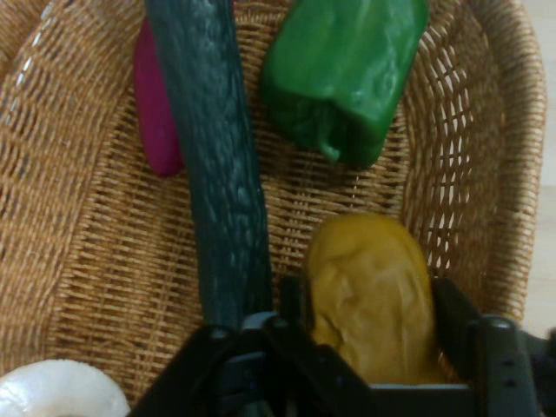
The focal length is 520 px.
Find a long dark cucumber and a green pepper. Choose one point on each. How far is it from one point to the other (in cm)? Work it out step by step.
Long dark cucumber: at (194, 30), depth ≈ 22.1 cm
Green pepper: at (339, 61), depth ≈ 23.2 cm
Difference across the image ≈ 6.3 cm
Depth difference = 23.2 - 22.1 = 1.1 cm
Total distance = sqrt(difference across the image^2 + depth difference^2) = sqrt(6.3^2 + 1.1^2) = 6.4 cm
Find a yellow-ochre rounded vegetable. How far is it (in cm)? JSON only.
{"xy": [369, 281], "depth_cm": 15.9}
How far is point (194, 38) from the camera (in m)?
0.222
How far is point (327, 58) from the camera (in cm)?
23.3
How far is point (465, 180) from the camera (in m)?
0.243
